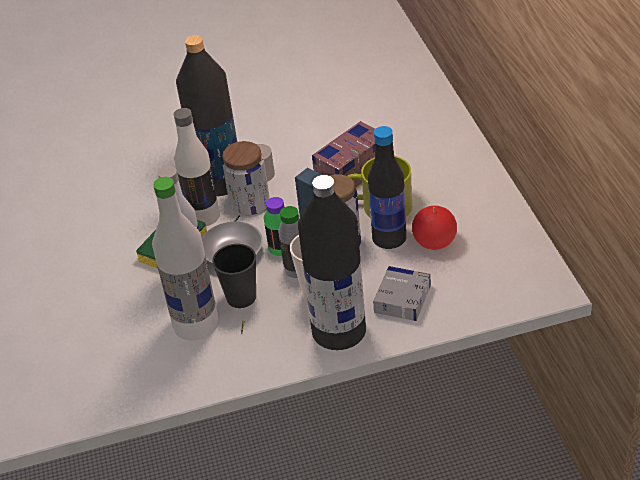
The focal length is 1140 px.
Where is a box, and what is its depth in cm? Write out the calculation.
Position in the image: (402, 293)
Endpoints: (379, 288), (425, 298)
Size in pixels = √((425 − 379)² + (298 − 288)²) = 47 px
Real size ≈ 7.6 cm
Depth = focal length × real size / size in pixels = 1140 × 7.6 / 47 = 184.3 cm
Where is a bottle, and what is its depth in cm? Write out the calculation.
Position in the image: (182, 268)
Endpoints: (157, 264), (204, 252)
Size in pixels = √((204 − 157)² + (264 − 252)²) = 49 px
Real size ≈ 7.3 cm
Depth = focal length × real size / size in pixels = 1140 × 7.3 / 49 = 169.8 cm
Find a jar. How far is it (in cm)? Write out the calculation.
Position in the image: (245, 178)
Endpoints: (239, 142), (251, 214)
Size in pixels = √((251 − 239)² + (214 − 142)²) = 73 px
Real size ≈ 13.1 cm
Depth = focal length × real size / size in pixels = 1140 × 13.1 / 73 = 204.6 cm
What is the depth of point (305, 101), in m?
2.30
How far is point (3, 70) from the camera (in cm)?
247.2
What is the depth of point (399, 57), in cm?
238.2
